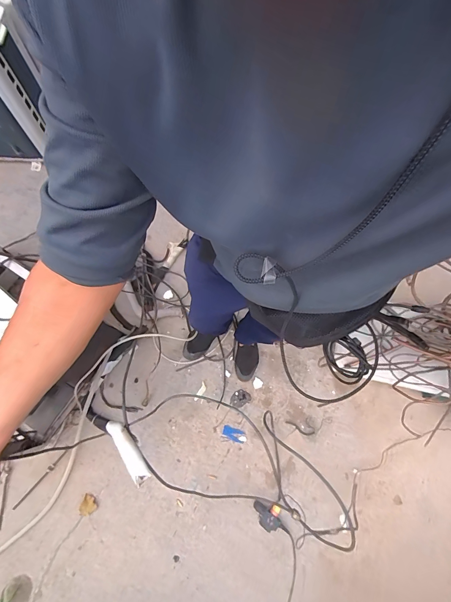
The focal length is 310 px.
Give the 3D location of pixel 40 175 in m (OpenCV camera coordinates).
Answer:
(-1.011, -0.687, 1.687)

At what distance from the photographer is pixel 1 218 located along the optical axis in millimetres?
1570

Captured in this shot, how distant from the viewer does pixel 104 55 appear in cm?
19.6

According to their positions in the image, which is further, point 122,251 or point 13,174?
point 13,174

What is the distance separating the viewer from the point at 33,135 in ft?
5.19

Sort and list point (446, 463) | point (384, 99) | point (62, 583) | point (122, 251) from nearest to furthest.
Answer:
1. point (384, 99)
2. point (122, 251)
3. point (62, 583)
4. point (446, 463)

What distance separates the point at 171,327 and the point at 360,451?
100.1 cm

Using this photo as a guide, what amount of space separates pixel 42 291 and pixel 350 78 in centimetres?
33.4

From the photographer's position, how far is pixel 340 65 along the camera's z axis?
17.0 cm

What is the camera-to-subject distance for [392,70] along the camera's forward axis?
6.48 inches

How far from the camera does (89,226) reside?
0.28 meters

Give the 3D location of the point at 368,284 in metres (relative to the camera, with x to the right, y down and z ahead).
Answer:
(0.143, -0.017, 0.309)

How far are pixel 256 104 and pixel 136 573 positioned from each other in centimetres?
156.5

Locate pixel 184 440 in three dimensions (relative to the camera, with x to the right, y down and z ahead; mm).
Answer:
(-175, 596, 1321)

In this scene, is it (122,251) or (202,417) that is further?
(202,417)

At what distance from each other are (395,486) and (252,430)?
0.64 metres

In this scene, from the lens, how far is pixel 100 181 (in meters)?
0.26

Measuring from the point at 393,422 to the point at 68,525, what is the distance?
1.42 m

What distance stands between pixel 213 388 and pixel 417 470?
939mm

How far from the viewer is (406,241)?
23.8 centimetres

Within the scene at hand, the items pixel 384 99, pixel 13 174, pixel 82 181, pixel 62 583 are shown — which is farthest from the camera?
pixel 13 174

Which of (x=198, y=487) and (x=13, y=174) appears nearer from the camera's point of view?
(x=198, y=487)

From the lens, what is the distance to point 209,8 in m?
0.17
